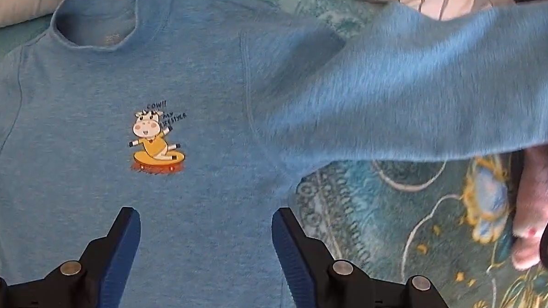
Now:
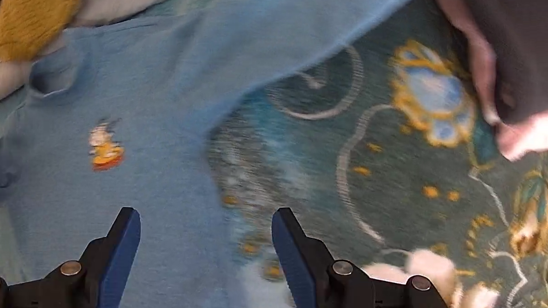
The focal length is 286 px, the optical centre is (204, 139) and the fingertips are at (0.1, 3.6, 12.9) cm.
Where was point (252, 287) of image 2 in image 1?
out of view
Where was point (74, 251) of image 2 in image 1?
[74, 250]
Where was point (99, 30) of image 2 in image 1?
out of view
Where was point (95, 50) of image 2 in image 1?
[164, 10]
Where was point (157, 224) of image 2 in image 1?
[212, 257]
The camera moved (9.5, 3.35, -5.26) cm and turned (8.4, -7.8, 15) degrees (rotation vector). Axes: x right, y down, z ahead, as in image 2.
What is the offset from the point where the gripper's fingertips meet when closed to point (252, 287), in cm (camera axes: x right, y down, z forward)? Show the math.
Same point in image 1: out of view, so can't triangulate
Depth by eye ~ 19.0 cm
Right of the camera ~ 3.6 cm
Down from the camera ~ 11.0 cm
Offset = (right, down, depth) - fingertips = (3.6, 11.0, 19.0) - (0.1, 3.6, 12.9) = (3.5, 7.4, 6.1) cm
Between the fingers? no
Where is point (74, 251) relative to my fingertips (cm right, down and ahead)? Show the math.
Same point in image 1: (74, 250)
Lens distortion: too large to triangulate
Depth by eye ~ 26.2 cm
Right of the camera ~ -13.7 cm
Down from the camera ~ 11.8 cm
Offset = (right, down, depth) - fingertips = (-13.7, 11.8, 26.2) - (0.1, 3.6, 12.9) = (-13.8, 8.2, 13.3) cm
Between the fingers? no
